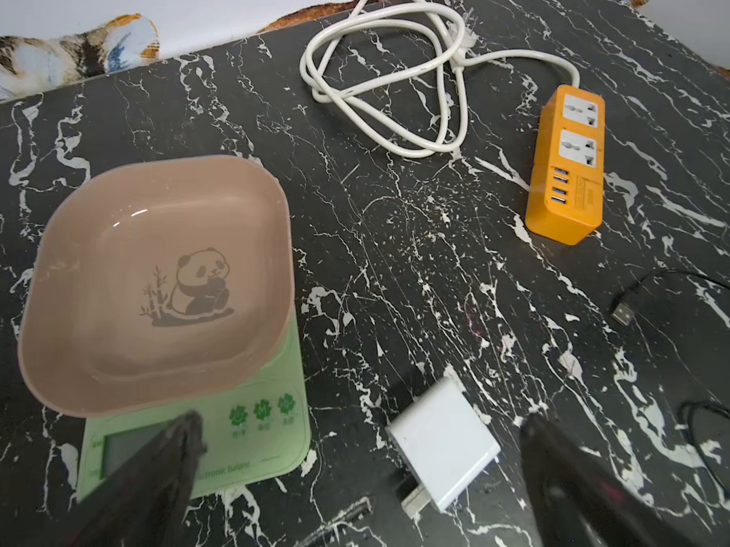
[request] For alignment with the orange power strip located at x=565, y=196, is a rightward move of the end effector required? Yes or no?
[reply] Yes.
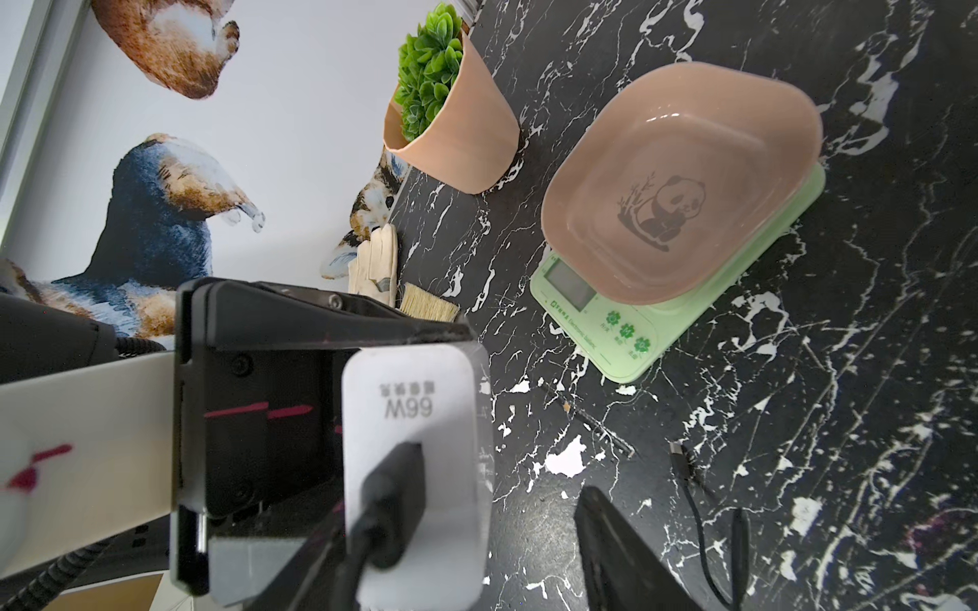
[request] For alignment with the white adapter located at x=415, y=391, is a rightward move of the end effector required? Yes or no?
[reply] No.
